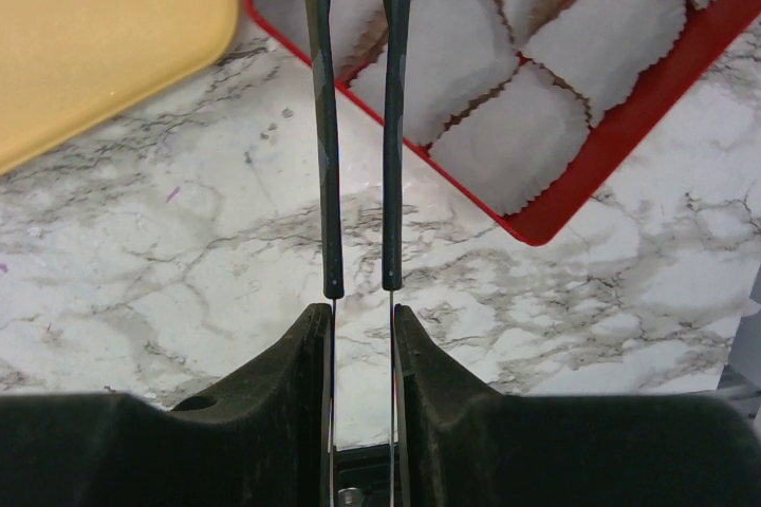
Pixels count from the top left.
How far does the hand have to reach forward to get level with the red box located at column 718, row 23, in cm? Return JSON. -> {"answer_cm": 16.9}
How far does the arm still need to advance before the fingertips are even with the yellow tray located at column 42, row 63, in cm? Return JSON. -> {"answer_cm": 14.3}
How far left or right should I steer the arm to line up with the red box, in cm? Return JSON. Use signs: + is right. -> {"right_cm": 18.6}
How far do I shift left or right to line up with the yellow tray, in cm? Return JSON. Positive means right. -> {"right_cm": -16.7}
